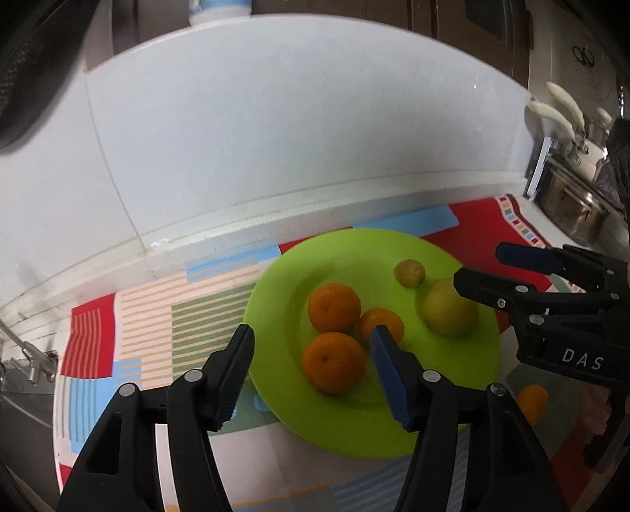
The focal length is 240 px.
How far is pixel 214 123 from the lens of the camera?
0.169 metres

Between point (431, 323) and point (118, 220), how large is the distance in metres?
0.309

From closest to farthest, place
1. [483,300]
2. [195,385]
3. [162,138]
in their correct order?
[195,385] → [483,300] → [162,138]

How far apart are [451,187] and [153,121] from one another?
370 mm

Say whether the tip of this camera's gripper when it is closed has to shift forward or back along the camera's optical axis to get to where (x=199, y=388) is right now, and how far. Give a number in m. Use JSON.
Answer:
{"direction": "back", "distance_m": 0.061}

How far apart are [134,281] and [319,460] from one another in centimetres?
25.5

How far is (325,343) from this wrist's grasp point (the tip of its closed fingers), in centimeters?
2.4

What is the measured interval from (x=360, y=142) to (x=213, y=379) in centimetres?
24.8

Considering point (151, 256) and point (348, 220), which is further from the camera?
point (348, 220)

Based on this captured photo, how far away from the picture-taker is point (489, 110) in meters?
0.233

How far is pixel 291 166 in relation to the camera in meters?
0.225

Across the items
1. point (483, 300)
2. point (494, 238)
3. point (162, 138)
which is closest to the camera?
point (483, 300)

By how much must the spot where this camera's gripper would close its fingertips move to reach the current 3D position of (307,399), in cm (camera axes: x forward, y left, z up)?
(1.4, 0.3, -5.3)

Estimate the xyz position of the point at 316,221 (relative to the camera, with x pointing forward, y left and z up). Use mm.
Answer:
(260, -5, 50)

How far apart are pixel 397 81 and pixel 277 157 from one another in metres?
0.154

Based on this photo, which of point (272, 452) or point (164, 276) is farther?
point (164, 276)

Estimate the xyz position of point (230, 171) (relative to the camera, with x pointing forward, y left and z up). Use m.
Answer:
(0.207, 0.077, 0.090)

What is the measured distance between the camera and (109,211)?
175 mm

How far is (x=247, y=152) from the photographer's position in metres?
0.199

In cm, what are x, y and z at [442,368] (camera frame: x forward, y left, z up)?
(15.8, -10.2, -7.9)

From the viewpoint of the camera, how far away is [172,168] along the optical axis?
0.181 meters

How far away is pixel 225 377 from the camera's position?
78mm

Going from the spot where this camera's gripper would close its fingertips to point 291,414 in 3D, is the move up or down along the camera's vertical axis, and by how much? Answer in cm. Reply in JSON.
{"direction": "down", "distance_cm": 5.9}

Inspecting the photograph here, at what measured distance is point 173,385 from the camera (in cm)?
6.7

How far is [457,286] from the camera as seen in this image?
12.5cm

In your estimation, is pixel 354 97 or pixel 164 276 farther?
pixel 164 276

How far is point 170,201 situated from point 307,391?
208 mm
